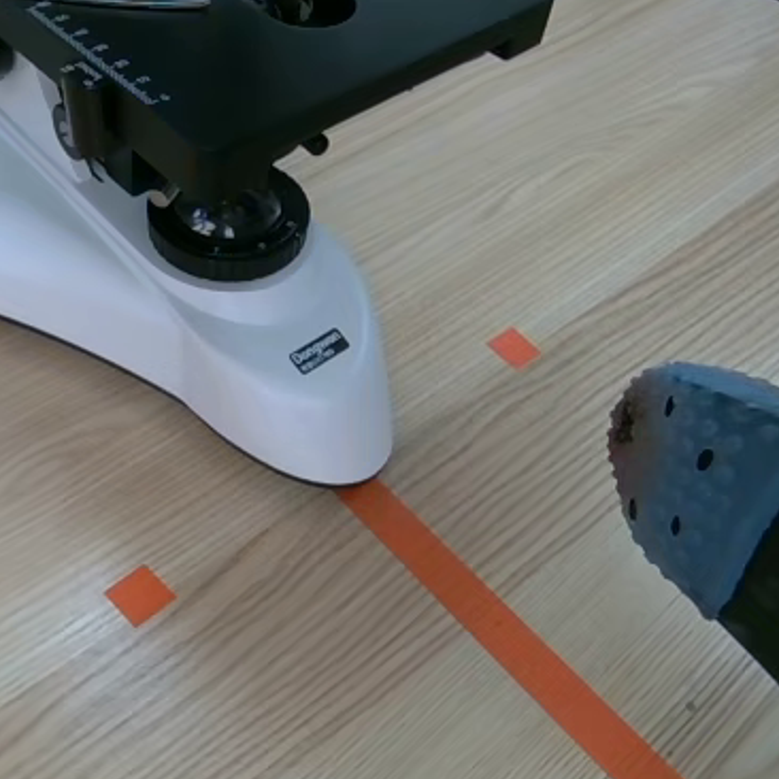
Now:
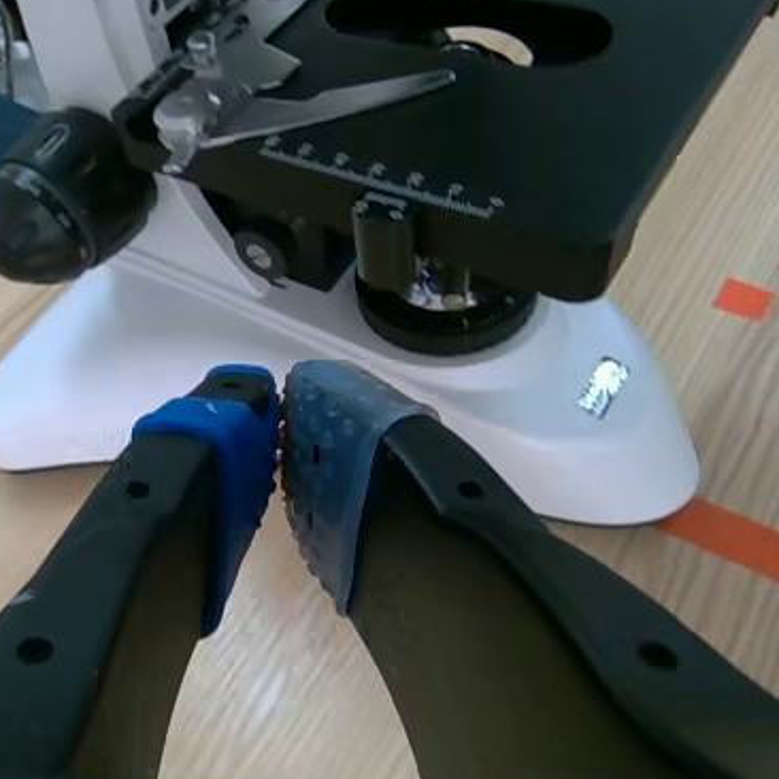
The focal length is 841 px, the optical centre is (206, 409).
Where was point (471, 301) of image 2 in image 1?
[229, 233]
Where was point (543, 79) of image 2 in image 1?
[271, 29]
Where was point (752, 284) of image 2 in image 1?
[528, 338]
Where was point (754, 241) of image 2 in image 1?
[550, 306]
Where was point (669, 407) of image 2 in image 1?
[373, 391]
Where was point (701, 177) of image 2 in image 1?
[538, 241]
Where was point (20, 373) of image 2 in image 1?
out of view
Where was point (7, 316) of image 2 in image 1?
out of view
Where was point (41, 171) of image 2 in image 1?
out of view
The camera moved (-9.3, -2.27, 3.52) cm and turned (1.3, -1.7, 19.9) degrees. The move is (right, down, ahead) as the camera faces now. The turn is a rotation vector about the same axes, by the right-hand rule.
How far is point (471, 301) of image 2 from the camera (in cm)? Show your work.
Same point in image 1: (229, 233)
Lens distortion: small
Corrected for the turn = (229, 233) rotated by (-1.3, 1.7, -19.9) degrees = (196, 251)
Shift in x = 196 - 471 = -275 px
Pixels from centre = 196 - 206 = -10 px
Depth = (focal length * move right - pixels from centre * move ahead) / shift = (841 * (-9.3) - (-10) * 3.52) / (-275) = (-7821.3 - (-35.2)) / (-275) = -7786.1 / (-275) = 28.3 cm
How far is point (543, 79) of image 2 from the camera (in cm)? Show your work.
Same point in image 1: (271, 29)
Lens distortion: small
Corrected for the turn = (271, 29) rotated by (-1.3, 1.7, -19.9) degrees = (166, 48)
Shift in x = 166 - 543 = -377 px
Pixels from centre = 166 - 206 = -40 px
Depth = (focal length * move right - pixels from centre * move ahead) / shift = (841 * (-9.3) - (-40) * 3.52) / (-377) = (-7821.3 - (-140.8)) / (-377) = -7680.5 / (-377) = 20.4 cm
